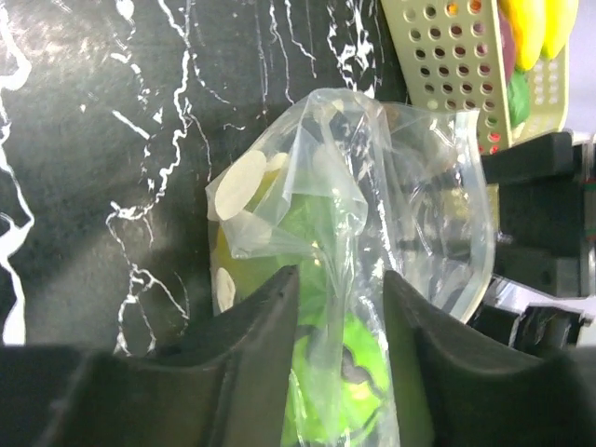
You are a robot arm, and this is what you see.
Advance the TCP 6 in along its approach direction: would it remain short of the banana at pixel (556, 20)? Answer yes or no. yes
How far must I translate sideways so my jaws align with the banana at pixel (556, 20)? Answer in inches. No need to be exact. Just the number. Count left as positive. -7
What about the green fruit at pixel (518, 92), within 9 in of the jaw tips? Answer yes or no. no
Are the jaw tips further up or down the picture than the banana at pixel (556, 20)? down
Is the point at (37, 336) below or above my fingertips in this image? below
